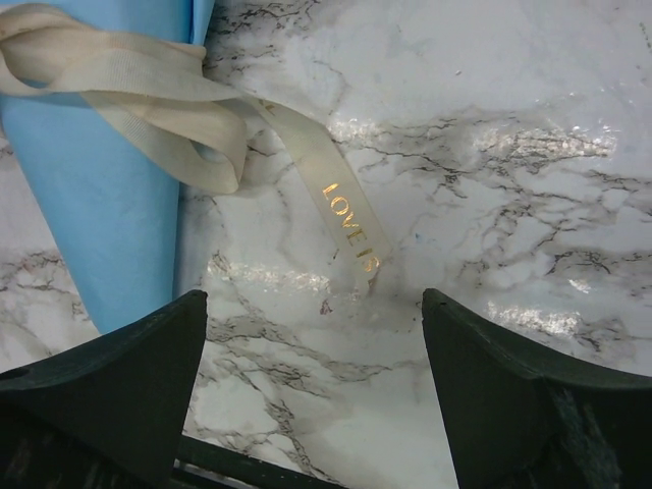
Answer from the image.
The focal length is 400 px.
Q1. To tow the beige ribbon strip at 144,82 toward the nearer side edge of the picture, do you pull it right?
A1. no

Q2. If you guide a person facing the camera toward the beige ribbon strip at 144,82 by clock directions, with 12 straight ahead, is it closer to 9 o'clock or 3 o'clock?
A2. 3 o'clock

